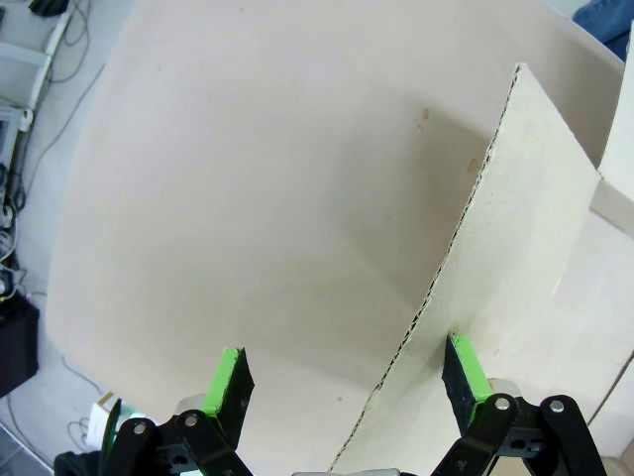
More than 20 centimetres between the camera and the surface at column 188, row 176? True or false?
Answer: True
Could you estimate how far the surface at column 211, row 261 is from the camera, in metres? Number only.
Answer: 0.325
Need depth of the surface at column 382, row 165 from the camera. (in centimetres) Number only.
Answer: 29.0
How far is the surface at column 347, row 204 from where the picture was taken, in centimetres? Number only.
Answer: 30.0
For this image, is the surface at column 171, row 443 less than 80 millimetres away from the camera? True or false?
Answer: False
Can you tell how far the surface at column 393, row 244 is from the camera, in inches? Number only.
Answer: 11.8
